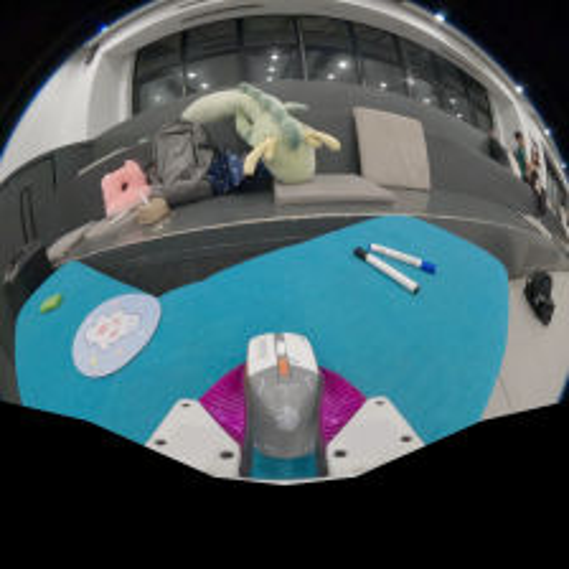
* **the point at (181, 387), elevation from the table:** 0 mm
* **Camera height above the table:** 204 mm
